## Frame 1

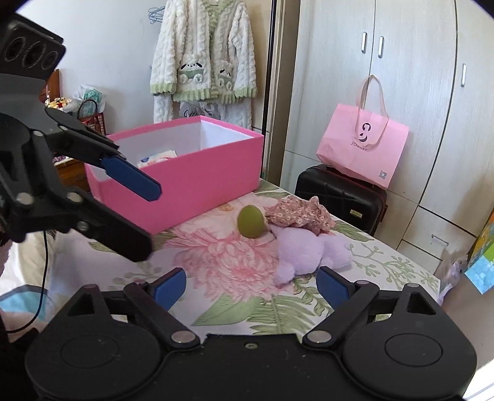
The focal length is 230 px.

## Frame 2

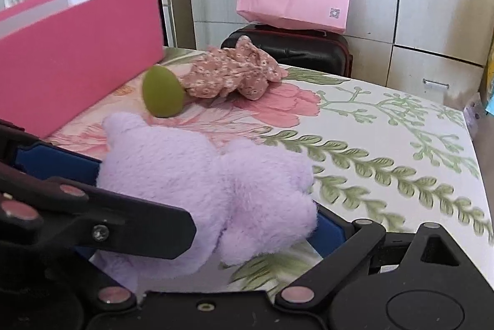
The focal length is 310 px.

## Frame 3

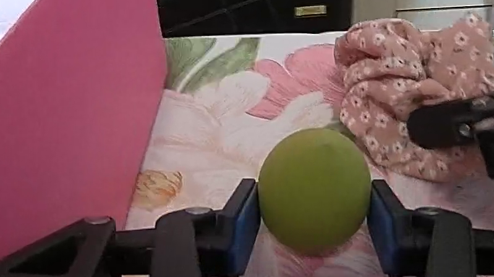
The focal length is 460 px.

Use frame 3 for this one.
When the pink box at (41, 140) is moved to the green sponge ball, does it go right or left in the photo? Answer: right
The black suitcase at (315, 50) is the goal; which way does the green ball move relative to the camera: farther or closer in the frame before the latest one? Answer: farther
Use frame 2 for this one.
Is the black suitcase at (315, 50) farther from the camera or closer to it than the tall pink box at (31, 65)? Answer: farther
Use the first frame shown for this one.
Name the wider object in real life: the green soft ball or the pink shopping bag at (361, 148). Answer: the pink shopping bag
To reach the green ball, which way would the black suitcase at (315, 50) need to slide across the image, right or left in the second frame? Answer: left
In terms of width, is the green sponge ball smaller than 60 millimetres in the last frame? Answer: yes
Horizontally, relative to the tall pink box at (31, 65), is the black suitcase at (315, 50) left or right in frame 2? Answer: right
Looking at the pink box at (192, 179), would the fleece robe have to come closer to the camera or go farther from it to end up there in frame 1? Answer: closer
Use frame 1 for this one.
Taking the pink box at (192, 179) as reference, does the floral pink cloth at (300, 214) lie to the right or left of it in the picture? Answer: right
